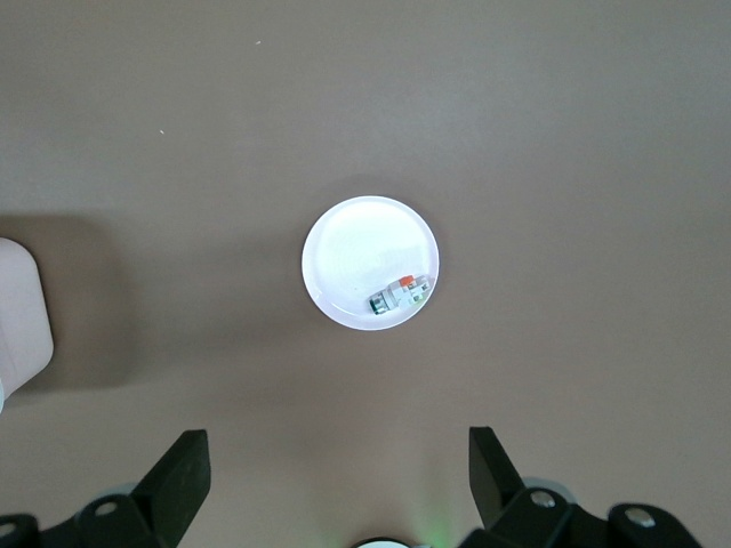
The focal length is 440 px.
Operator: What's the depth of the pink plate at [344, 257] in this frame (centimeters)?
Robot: approximately 60.3cm
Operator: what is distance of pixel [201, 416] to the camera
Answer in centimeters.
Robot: approximately 65.4cm
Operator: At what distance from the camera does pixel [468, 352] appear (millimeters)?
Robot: approximately 642mm
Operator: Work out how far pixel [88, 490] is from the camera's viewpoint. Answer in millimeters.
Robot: approximately 677mm
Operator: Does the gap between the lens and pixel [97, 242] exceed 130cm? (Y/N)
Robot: N
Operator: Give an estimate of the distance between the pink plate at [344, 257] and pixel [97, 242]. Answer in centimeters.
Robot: approximately 33.4cm
